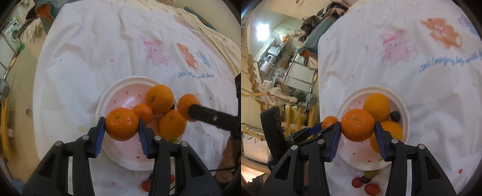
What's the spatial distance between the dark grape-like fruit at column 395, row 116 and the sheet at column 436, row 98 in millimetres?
89 mm.
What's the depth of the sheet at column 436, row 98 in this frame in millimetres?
121 mm.
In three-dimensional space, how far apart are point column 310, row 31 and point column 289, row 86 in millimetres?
1840 mm.
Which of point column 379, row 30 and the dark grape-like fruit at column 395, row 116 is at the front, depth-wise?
The dark grape-like fruit at column 395, row 116.
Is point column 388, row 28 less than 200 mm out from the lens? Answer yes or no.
No.
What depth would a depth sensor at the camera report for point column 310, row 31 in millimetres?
550 mm.
